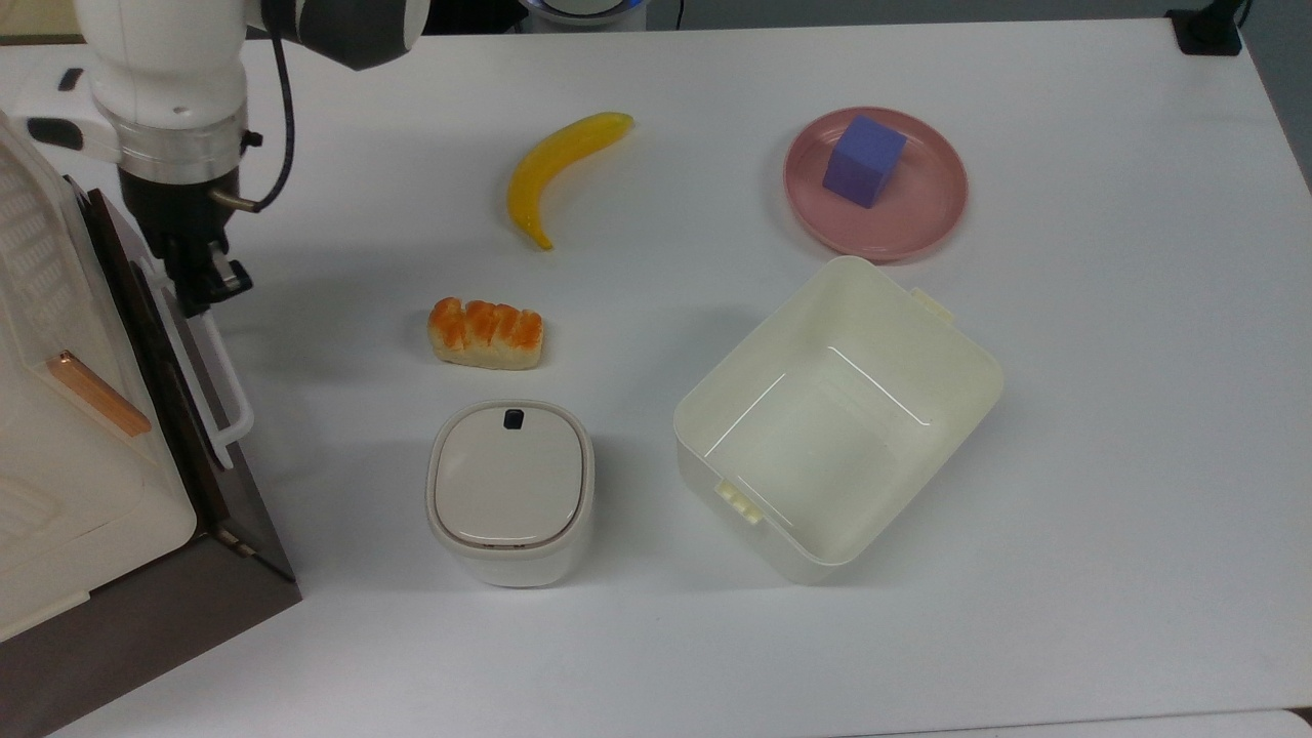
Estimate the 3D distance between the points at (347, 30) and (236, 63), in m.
0.069
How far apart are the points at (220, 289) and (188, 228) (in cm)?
5.1
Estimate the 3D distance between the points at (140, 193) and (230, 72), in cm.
11.2
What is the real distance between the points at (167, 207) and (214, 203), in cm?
2.9
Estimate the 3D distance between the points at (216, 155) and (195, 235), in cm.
7.8
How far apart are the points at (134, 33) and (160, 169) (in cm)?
10.0
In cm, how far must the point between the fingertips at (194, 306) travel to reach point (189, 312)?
1.2
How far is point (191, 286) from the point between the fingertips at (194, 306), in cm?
4.9
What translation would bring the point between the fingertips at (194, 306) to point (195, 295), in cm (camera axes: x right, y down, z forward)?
2.7, -0.5, -5.2
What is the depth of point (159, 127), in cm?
54.2
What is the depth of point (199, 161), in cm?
57.2
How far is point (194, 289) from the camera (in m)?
0.685
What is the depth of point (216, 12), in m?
0.502
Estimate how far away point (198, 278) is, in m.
0.699
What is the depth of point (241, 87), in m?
0.566
